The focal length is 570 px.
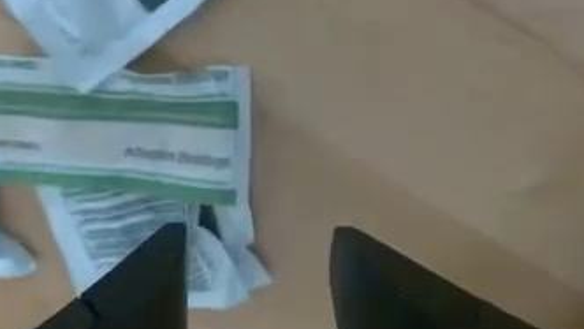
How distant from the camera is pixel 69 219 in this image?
0.154 metres

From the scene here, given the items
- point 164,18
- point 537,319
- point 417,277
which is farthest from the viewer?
point 537,319

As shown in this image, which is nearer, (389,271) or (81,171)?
(389,271)

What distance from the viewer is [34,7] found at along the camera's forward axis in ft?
0.419

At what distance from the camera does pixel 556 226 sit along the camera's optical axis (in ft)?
0.478

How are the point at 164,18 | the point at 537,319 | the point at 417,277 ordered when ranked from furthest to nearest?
the point at 537,319 → the point at 164,18 → the point at 417,277

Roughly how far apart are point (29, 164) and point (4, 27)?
0.122 feet

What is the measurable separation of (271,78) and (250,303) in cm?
6.6

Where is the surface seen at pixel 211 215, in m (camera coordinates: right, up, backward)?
(-0.022, -0.014, -0.151)

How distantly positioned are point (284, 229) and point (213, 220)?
0.019 metres

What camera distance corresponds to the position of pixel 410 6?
0.126 metres

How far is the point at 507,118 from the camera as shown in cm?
13.5

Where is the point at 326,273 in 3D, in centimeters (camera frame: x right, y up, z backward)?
(0.9, -2.9, -15.7)

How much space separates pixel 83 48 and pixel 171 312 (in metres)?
0.080

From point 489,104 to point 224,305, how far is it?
3.45 inches

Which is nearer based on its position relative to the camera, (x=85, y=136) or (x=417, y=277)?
(x=417, y=277)

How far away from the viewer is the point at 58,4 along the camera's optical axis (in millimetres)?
128

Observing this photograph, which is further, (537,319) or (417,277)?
(537,319)

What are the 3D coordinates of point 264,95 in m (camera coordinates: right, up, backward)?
(-0.007, 0.016, -0.137)

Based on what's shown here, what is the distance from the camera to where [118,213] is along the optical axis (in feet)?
0.500

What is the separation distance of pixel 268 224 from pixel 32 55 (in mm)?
74

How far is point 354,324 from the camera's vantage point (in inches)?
3.75

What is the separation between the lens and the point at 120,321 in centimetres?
6.5
